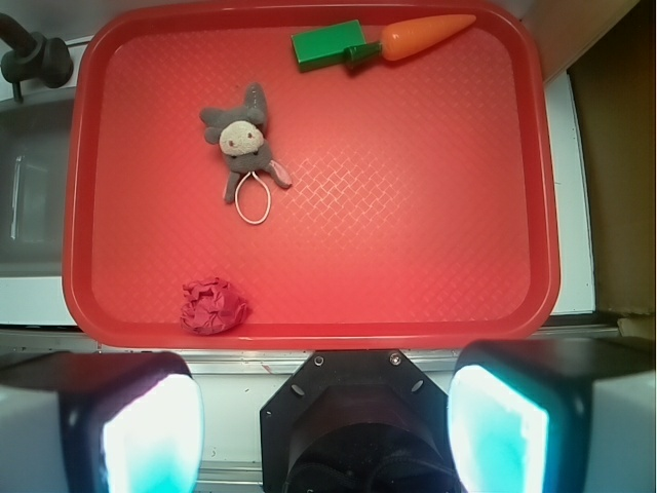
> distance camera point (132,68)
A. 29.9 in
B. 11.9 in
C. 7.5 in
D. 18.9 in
B. 11.9 in
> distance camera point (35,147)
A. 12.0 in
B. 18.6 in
A. 12.0 in
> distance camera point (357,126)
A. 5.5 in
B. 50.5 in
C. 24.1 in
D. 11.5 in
D. 11.5 in
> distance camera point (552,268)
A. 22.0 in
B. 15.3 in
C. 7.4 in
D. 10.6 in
D. 10.6 in
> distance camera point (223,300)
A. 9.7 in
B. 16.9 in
A. 9.7 in
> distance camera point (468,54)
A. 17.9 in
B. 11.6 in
B. 11.6 in
